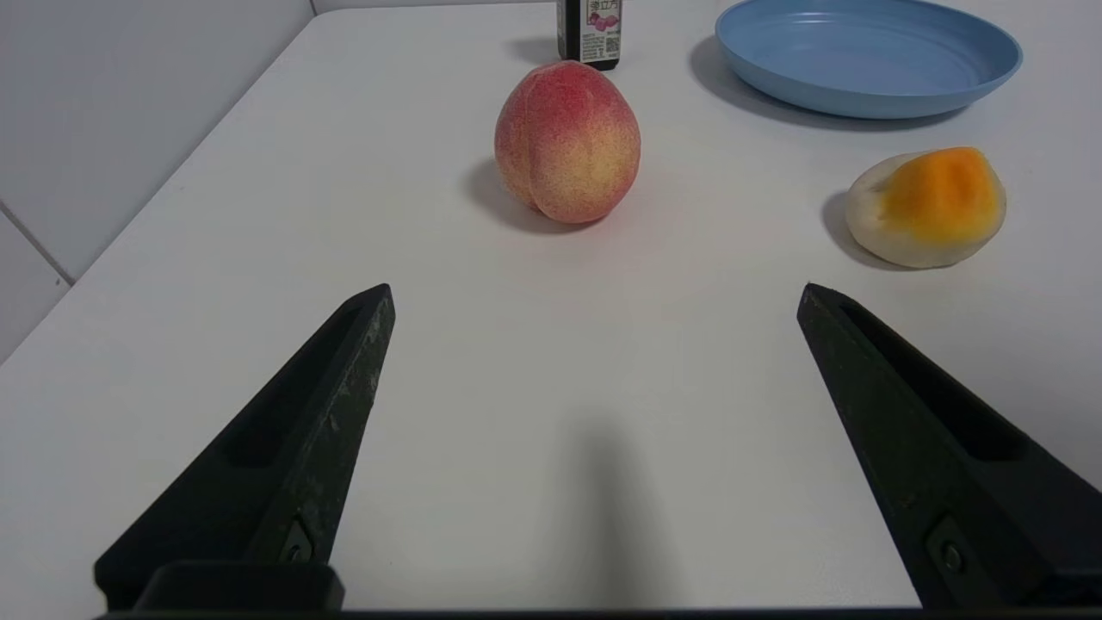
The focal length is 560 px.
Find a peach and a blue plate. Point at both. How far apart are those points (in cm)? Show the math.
Peach: at (568, 127), depth ≈ 24.3 cm
Blue plate: at (866, 58), depth ≈ 41.8 cm
Offset in the image plane ≈ 25.8 cm
Depth offset = 41.8 − 24.3 = 17.5 cm
Total distance = √(offset in the image plane² + depth offset²) = √(25.8² + 17.5²) = 31.2 cm
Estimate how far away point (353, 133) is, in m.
0.37
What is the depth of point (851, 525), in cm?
17.5
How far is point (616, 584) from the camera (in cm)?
16.5
